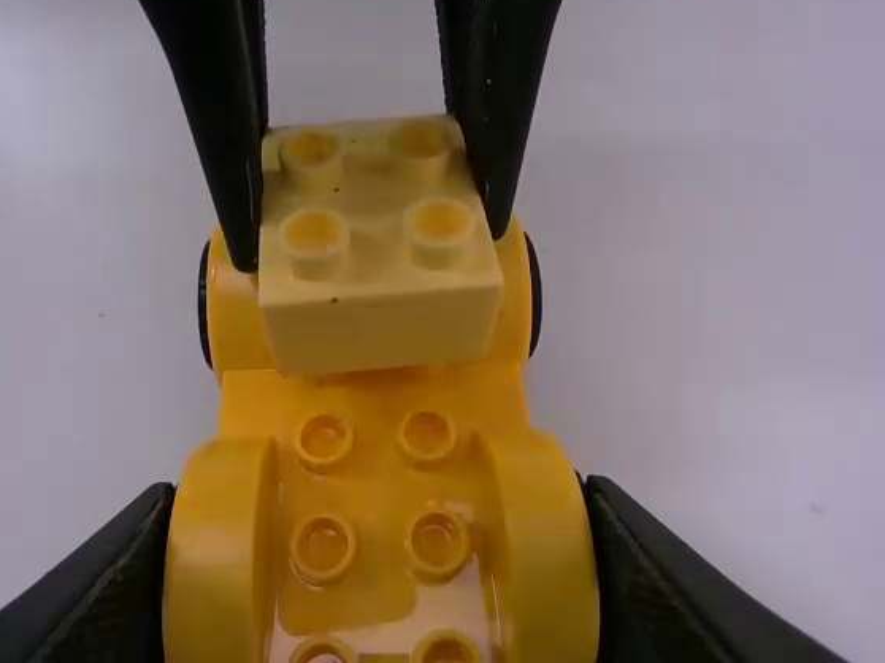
Based on the hand-eye camera, up or down to aim at the brick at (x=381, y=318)? Answer: Up
